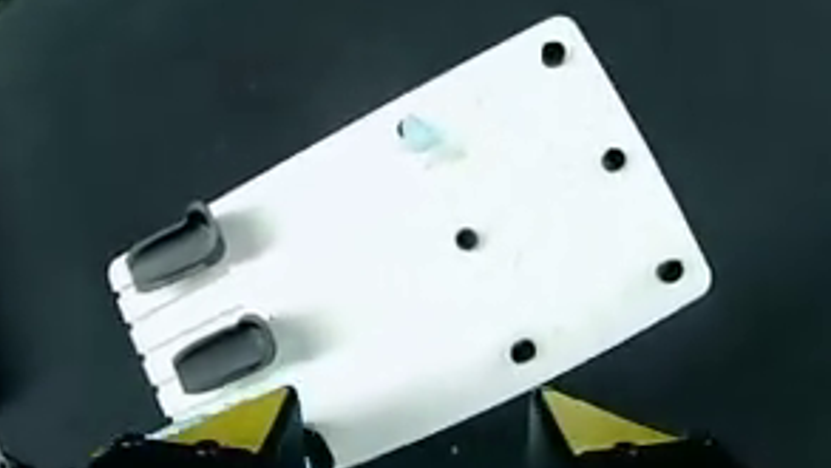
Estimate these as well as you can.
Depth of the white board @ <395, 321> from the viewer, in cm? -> 29.0 centimeters
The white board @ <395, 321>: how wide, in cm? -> 15.9 centimeters
